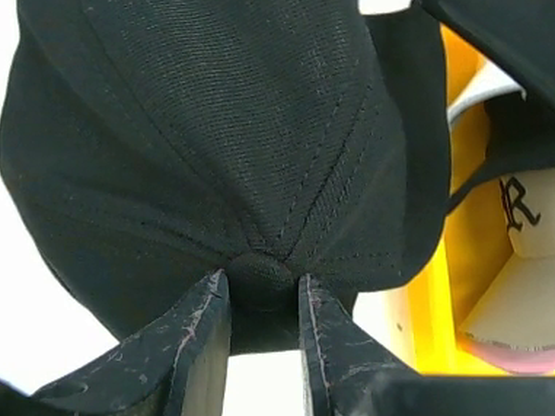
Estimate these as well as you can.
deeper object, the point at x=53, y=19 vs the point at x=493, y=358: the point at x=493, y=358
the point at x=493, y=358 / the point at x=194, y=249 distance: 323 millimetres
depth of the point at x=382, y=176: 159 millimetres
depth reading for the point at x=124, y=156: 151 millimetres
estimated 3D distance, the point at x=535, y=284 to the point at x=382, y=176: 297 millimetres
